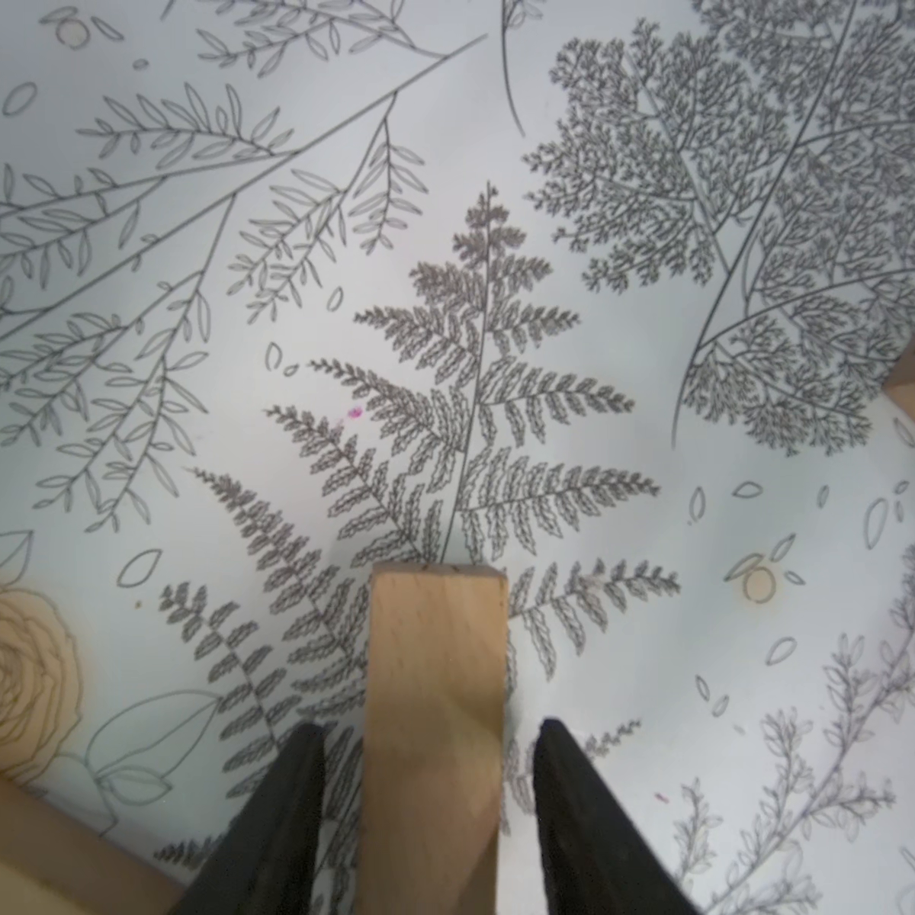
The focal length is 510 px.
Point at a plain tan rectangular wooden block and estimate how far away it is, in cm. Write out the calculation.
Location: (437, 611)
Endpoints: (364, 738), (501, 745)
Size in pixels = sqrt((501 - 364)^2 + (745 - 738)^2) = 137 px
True size: about 2.4 cm
Depth = focal length * true size / size in pixels = 510 * 2.4 / 137 = 8.9 cm
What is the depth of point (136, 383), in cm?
10.1
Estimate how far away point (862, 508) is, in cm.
11.7
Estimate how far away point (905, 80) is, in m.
0.124
